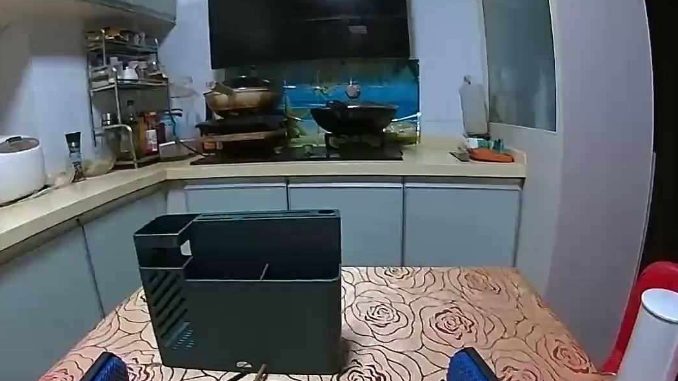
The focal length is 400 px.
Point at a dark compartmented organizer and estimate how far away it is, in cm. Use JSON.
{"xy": [239, 289], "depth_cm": 38.5}
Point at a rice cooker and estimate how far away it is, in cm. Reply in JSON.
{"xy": [2, 170], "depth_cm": 94.6}
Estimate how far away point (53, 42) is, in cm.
114.8
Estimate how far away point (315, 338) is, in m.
0.395
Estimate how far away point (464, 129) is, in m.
1.536
